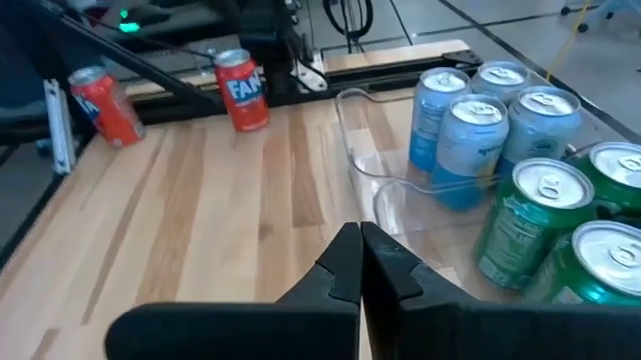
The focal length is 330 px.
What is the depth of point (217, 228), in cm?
41.5
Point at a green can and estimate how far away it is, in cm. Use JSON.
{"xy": [542, 208], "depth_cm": 23.9}
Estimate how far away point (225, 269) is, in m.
0.370
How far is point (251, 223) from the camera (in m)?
0.415
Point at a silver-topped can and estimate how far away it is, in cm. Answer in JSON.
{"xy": [444, 81], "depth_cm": 37.4}
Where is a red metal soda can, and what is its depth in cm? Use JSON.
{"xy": [96, 90], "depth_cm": 49.9}
